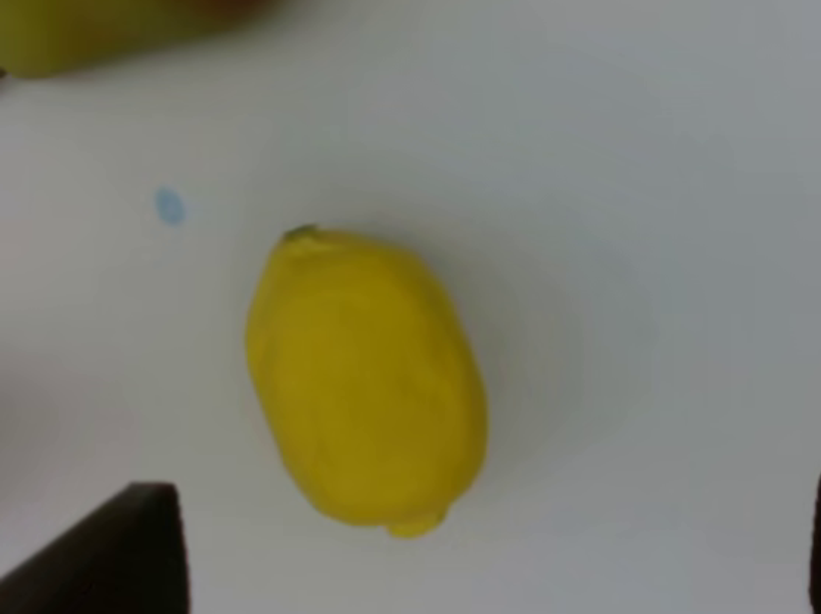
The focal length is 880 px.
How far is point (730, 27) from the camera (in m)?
0.309
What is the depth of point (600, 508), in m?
0.293
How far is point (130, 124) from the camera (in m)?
0.274
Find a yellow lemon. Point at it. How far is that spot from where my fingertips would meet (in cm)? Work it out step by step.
Where the fingertips would meet: at (504, 523), depth ≈ 12.0 cm
Yellow lemon: at (366, 380), depth ≈ 22.6 cm
Ahead = object depth − fingertip depth = 22.6 − 12.0 = 10.6 cm
Right of the fingertips ≈ -3.1 cm
Down from the fingertips ≈ -0.9 cm
Total distance = √(ahead² + right² + down²) = √(10.6² + (-3.1)² + (-0.9)²) = 11.1 cm
